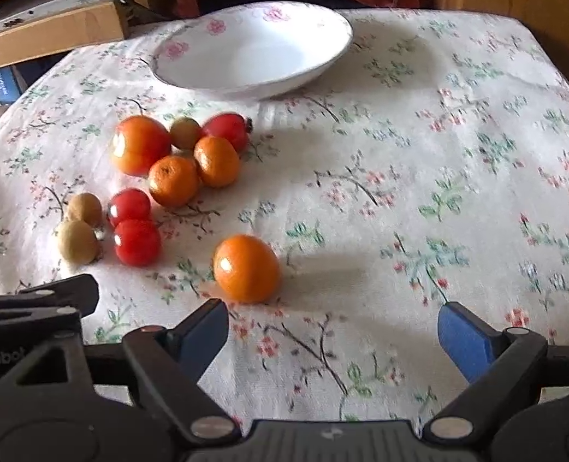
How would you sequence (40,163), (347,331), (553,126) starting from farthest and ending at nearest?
1. (40,163)
2. (553,126)
3. (347,331)

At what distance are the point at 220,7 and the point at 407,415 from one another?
55.3cm

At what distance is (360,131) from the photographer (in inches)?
11.26

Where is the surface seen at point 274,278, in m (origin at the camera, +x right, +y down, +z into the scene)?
(-0.005, 0.023, 0.200)

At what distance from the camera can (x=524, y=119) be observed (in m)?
0.26

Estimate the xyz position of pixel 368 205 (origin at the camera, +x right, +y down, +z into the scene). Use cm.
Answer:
(5.1, -1.6, 24.3)

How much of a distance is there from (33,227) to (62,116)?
0.14 meters

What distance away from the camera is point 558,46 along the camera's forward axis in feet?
1.27

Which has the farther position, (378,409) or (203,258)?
(203,258)

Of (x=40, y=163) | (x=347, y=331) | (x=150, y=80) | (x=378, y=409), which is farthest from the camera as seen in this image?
(x=150, y=80)

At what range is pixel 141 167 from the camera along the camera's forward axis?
0.27 m

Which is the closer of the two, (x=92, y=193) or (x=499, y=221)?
(x=499, y=221)

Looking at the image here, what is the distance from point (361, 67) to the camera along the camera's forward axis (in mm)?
341

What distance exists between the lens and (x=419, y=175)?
25.1cm

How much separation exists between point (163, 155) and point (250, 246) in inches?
4.54

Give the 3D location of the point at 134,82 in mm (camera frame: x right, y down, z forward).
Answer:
(-156, -148, 376)

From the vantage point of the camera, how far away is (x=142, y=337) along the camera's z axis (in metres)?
0.09

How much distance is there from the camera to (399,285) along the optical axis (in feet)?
0.66

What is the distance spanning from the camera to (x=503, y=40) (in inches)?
13.52

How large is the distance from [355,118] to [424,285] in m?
0.15

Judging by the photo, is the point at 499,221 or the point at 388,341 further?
the point at 499,221

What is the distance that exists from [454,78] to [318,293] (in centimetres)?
23.3

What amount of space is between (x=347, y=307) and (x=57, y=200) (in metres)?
0.23
